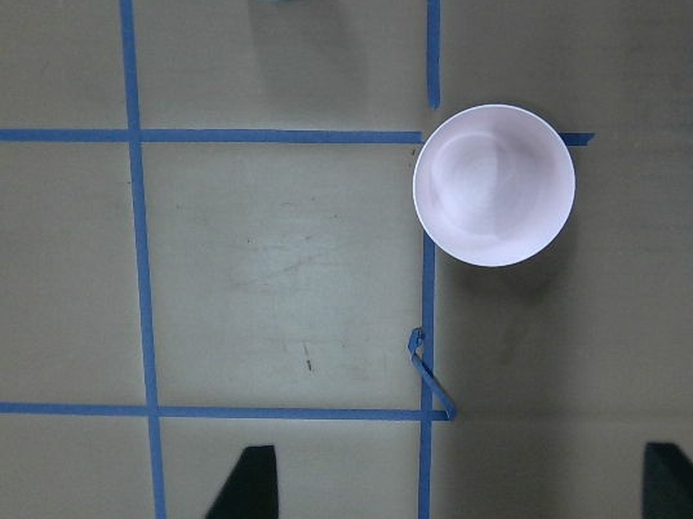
Input: How wide is the cup at pixel (494, 182), for grasping purposes?
(1) 7.5 centimeters (2) 18.8 centimeters (3) 11.9 centimeters (4) 4.8 centimeters
Output: 3
